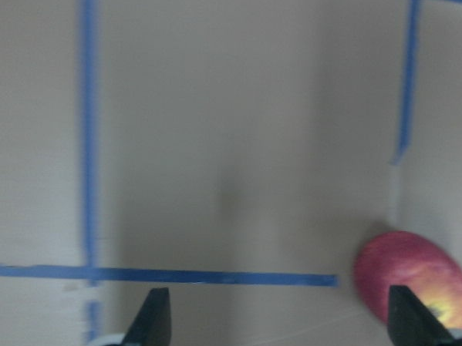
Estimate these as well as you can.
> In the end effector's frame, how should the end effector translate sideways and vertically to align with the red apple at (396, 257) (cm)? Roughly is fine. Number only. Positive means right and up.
10, -3
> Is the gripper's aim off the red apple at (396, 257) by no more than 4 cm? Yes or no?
no
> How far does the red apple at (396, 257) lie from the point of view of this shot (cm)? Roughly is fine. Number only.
28
